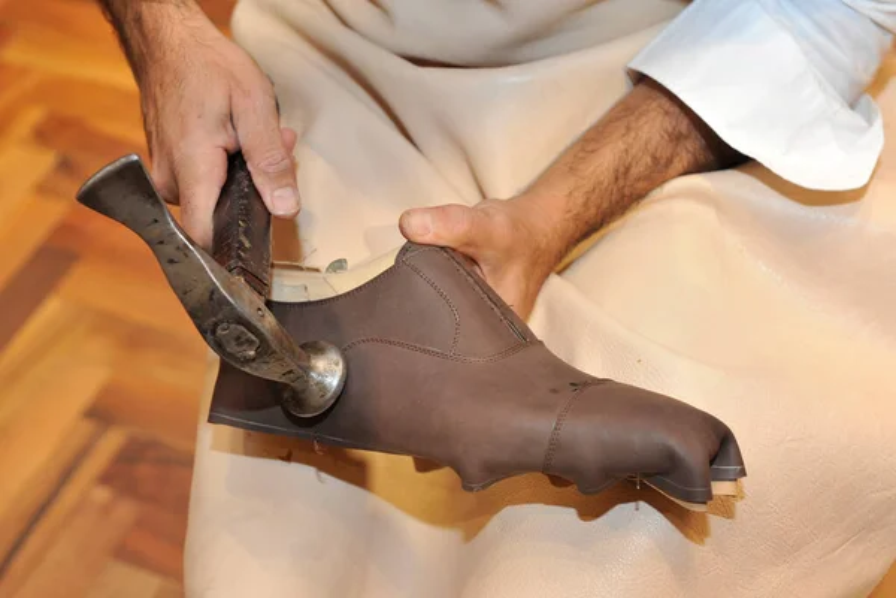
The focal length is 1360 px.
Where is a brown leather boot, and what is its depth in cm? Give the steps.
Location: (478, 392)
Edges: (223, 365), (742, 464)
Size in pixels = √((742 - 223)² + (464 - 365)²) = 528 px
Actual size ≈ 28.5 cm
Distance = focal length · actual size / size in pixels = 1360 · 28.5 / 528 = 73.4 cm
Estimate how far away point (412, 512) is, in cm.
79.8
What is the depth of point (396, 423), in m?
0.74
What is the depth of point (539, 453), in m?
0.71
